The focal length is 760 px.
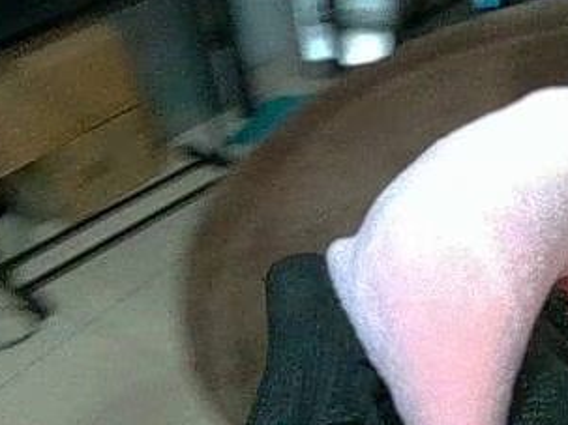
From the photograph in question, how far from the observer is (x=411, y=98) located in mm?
704

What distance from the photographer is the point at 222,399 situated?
0.718 m

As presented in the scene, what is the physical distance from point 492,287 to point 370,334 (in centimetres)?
1.1

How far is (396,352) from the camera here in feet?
0.197

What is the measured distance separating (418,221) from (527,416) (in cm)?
1.8

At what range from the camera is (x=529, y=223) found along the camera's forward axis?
0.212ft

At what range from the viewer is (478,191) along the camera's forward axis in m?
0.065

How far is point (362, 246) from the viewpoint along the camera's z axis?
67 mm

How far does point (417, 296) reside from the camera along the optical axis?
0.198 feet

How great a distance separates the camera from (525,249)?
0.206ft

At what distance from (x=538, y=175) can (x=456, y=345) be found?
0.021 meters

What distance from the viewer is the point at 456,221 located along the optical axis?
2.46 inches

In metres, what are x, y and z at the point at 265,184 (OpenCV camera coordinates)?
(-0.015, -0.025, 0.697)

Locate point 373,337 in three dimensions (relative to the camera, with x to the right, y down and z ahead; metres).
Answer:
(0.007, 0.010, 0.062)

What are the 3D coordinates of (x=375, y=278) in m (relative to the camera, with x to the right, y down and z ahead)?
(0.008, 0.005, 0.063)
